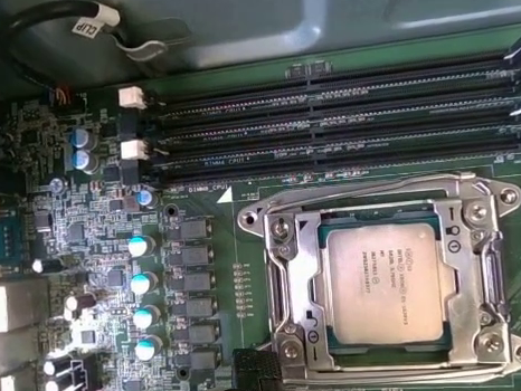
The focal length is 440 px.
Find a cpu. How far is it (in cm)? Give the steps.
Location: (385, 285)
Edge pixels: (380, 225), (387, 344)
Size in pixels = sqrt((387 - 380)^2 + (344 - 225)^2) = 119 px
Actual size: about 4.3 cm
Distance = focal length * actual size / size in pixels = 440 * 4.3 / 119 = 15.9 cm
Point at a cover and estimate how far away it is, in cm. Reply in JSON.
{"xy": [310, 289], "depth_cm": 16.4}
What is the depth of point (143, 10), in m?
0.142
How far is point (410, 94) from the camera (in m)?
0.163
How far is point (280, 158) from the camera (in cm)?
17.3
